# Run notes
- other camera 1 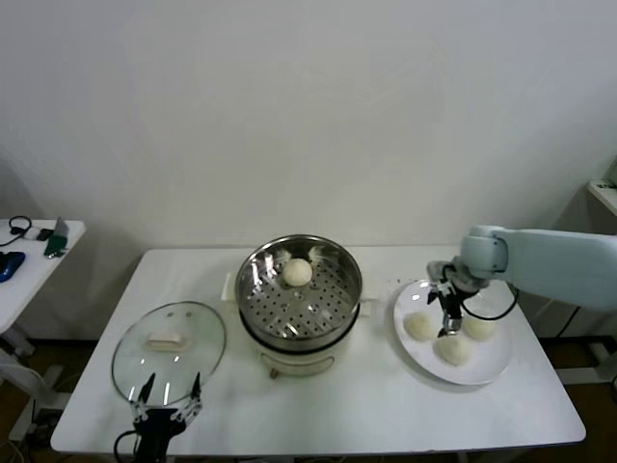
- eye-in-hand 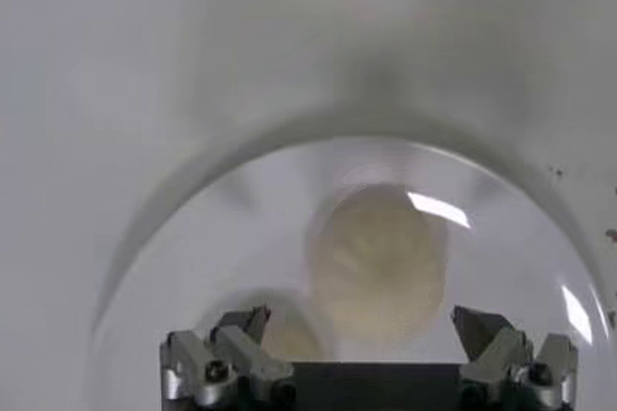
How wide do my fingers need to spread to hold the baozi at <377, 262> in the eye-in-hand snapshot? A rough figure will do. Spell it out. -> three inches
